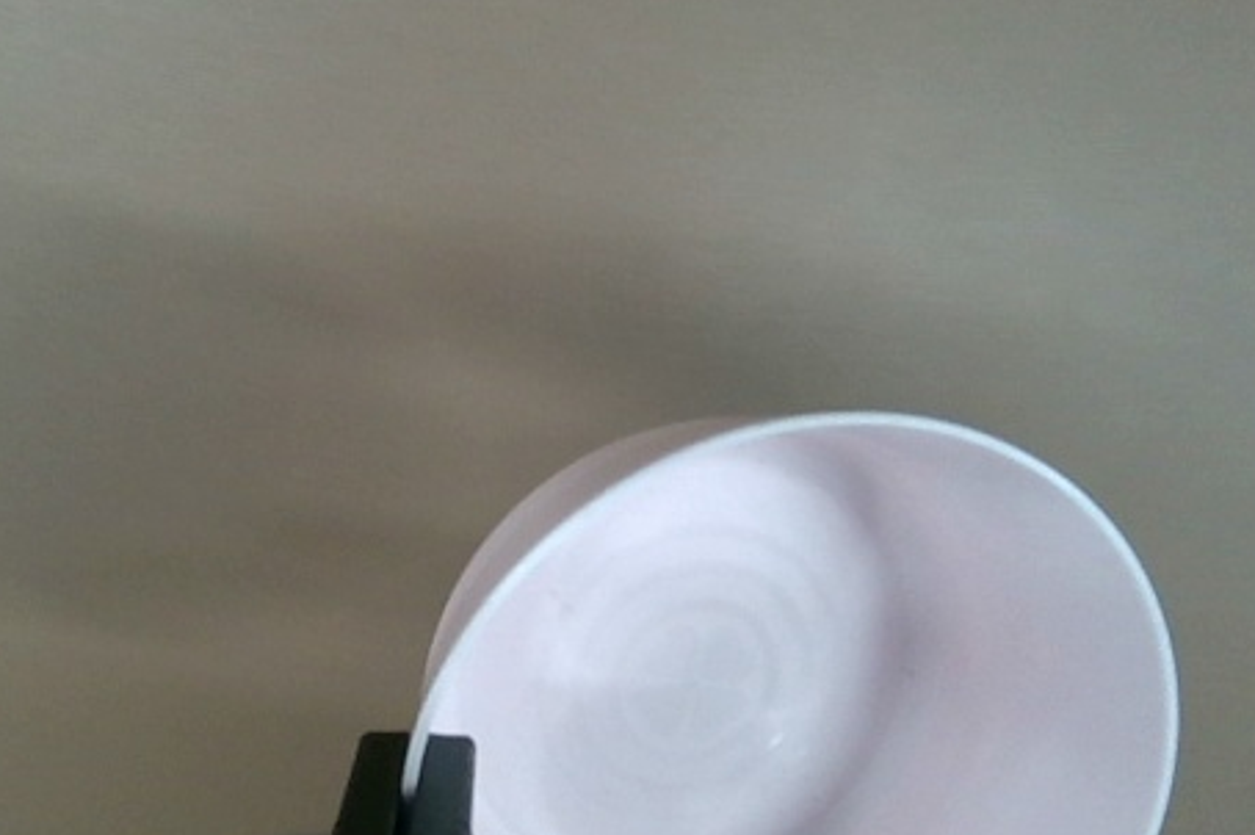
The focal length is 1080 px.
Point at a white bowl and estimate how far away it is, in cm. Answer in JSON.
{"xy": [825, 670], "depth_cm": 20.1}
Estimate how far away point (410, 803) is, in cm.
14.4
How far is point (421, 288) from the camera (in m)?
0.313
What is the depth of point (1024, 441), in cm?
35.9
